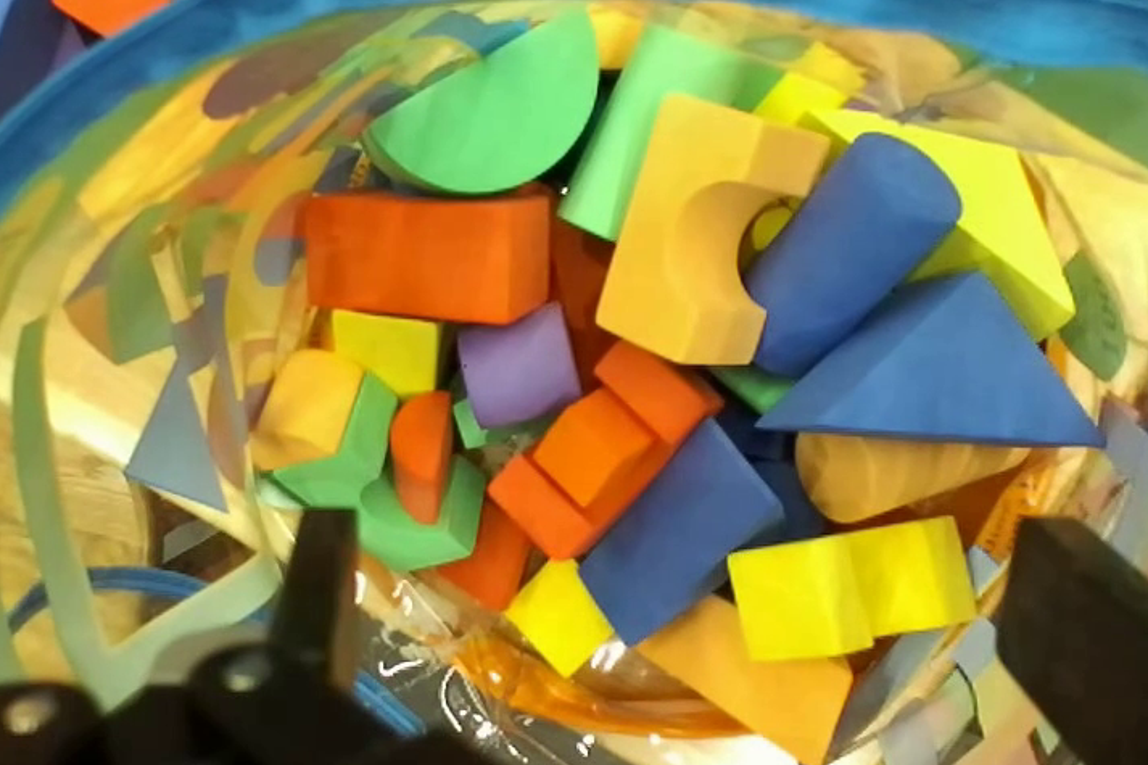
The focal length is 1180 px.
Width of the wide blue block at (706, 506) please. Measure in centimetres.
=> Approximately 4.1 centimetres
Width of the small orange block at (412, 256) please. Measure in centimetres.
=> Approximately 3.8 centimetres
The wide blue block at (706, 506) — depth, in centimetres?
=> Approximately 39.5 centimetres
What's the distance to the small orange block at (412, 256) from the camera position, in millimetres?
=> Approximately 382 millimetres
